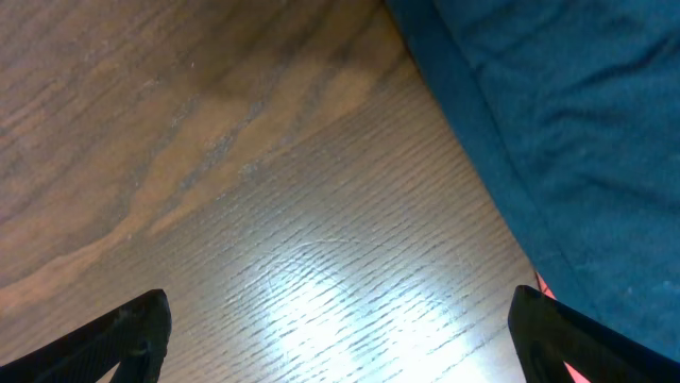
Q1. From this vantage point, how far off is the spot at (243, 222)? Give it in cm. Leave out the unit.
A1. 18.8

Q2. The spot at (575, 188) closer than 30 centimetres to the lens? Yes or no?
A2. Yes

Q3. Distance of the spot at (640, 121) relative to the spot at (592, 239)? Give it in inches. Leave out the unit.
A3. 2.4

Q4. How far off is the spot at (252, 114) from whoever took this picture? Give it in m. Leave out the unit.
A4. 0.176

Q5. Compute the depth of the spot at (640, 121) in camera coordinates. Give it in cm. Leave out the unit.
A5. 16.1

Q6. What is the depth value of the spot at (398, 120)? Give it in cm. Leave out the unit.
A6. 17.6

